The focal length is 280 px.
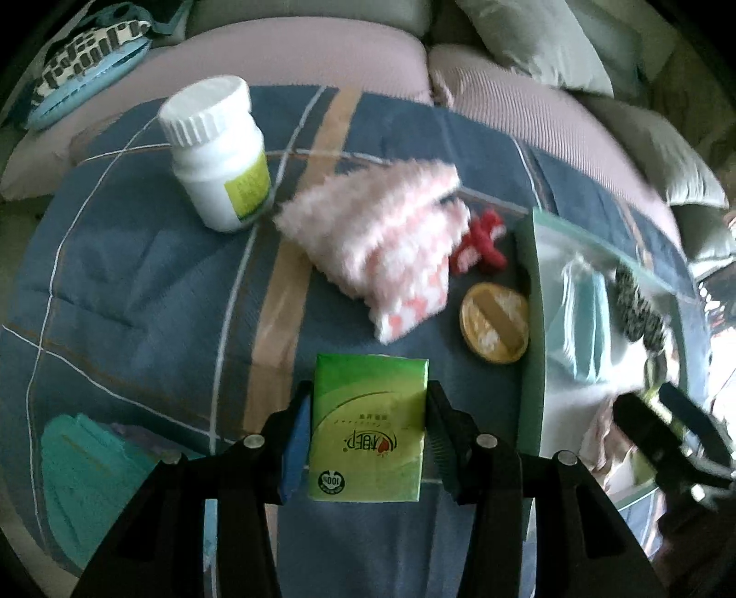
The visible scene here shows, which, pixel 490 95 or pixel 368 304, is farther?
pixel 490 95

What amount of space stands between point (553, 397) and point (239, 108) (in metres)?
0.256

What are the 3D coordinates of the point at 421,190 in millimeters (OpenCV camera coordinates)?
(28, -64, 133)

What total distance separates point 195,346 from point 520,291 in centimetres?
21.5

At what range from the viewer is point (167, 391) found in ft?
0.431

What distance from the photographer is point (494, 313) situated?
0.159 meters

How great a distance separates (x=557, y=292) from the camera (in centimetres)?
18.6

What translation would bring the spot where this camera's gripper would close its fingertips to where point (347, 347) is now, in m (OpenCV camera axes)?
(-0.010, -0.018, 0.025)

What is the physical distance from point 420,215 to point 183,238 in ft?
0.514

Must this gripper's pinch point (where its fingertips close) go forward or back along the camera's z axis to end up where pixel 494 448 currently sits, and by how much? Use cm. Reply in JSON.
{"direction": "back", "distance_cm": 5.9}

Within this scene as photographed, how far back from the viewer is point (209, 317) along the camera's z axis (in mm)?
149

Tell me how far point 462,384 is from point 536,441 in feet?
0.189

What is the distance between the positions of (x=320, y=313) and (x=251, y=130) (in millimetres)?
114

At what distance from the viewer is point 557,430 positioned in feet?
0.503

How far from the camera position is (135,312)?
0.455ft

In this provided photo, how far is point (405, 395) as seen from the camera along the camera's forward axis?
4.21 inches

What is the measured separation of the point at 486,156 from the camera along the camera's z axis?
0.230 metres

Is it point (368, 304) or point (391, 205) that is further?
point (368, 304)

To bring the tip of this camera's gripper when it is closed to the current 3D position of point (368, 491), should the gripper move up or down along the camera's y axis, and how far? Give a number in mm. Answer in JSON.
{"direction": "down", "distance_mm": 34}

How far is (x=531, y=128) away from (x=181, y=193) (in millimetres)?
457

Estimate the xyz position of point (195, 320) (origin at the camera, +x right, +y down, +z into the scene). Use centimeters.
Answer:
(-10.2, 0.3, 14.6)

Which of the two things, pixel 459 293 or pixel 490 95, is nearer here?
pixel 459 293

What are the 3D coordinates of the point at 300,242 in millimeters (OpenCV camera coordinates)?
(-35, -39, 142)

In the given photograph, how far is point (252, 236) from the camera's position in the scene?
0.554 ft

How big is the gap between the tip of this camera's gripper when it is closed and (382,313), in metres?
0.038

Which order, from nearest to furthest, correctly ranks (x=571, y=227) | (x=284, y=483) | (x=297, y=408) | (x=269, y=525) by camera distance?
(x=284, y=483) < (x=297, y=408) < (x=269, y=525) < (x=571, y=227)

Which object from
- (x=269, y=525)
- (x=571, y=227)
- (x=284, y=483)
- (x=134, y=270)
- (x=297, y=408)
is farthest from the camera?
(x=571, y=227)
